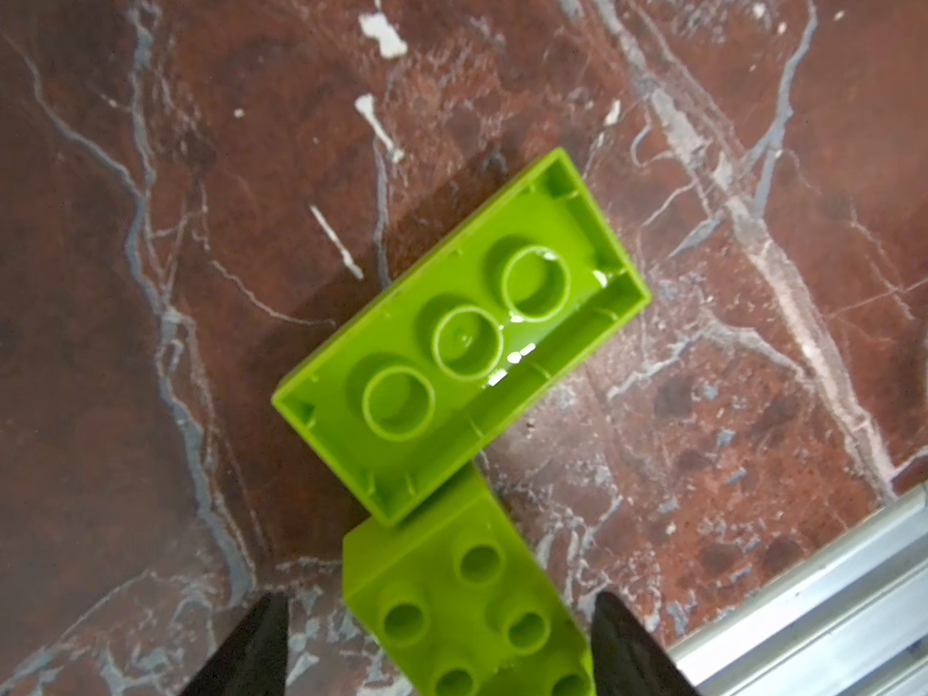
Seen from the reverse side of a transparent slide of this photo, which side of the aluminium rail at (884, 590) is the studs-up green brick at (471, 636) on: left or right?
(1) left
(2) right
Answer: 2
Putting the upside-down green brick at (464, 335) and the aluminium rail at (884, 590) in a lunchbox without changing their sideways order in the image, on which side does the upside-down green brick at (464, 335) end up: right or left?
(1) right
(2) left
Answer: 2
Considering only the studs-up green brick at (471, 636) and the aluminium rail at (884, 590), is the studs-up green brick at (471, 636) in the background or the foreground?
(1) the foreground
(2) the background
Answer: 1
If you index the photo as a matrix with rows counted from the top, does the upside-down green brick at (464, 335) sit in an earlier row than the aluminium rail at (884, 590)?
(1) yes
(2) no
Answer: 1
